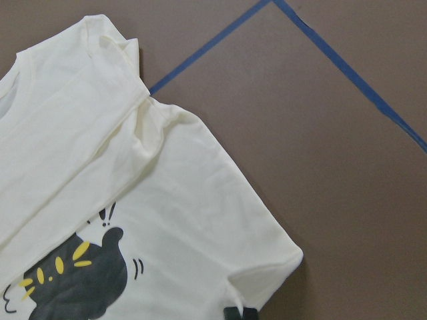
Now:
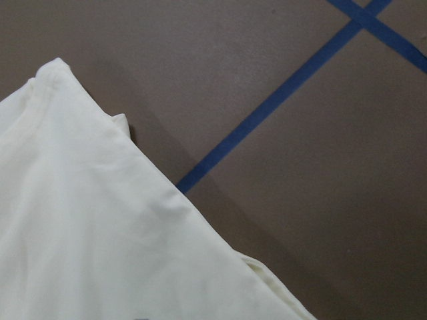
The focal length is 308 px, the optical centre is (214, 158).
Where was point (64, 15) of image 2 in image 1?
out of view
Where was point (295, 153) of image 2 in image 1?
[225, 62]
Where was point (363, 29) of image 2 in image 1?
[271, 0]
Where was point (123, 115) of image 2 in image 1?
[136, 39]
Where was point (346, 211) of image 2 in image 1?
[244, 91]
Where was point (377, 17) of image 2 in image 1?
out of view
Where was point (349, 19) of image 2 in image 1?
out of view
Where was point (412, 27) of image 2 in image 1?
[295, 1]
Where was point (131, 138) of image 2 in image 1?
[138, 52]
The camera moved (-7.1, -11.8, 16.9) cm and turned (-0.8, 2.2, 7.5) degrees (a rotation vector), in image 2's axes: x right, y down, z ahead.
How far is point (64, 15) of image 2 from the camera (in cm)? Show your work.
Match in image 1: out of view, so can't triangulate
Estimated depth: about 28.9 cm
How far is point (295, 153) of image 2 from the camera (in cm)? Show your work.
Match in image 1: (225, 62)
Lens distortion: small
With the camera's turn undone = (225, 62) rotated by (0.8, -2.2, -7.5) degrees = (200, 57)
Parallax in y = 57 - 153 = -96 px
Pixels from centre = 57 - 158 = -101 px
Depth = (focal length * move down - pixels from centre * move ahead) / parallax = (308 * (-11.8) - (-101) * 16.9) / (-96) = (-3634.4 - (-1706.9)) / (-96) = -1927.5 / (-96) = 20.1 cm
